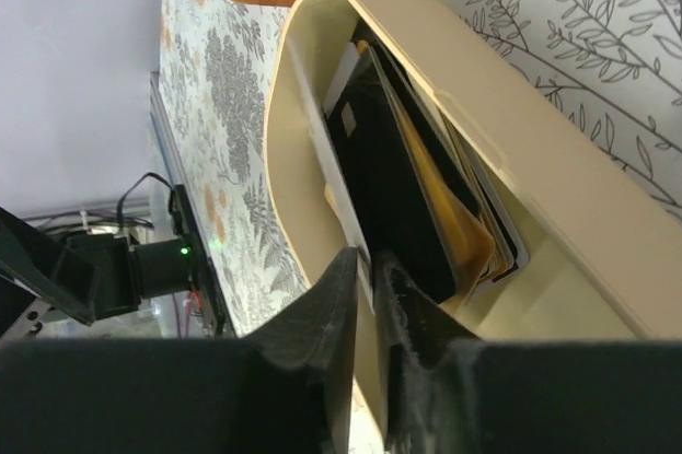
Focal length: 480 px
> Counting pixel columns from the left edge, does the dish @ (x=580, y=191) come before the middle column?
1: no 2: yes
1
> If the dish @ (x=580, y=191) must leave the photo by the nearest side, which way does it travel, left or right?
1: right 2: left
1
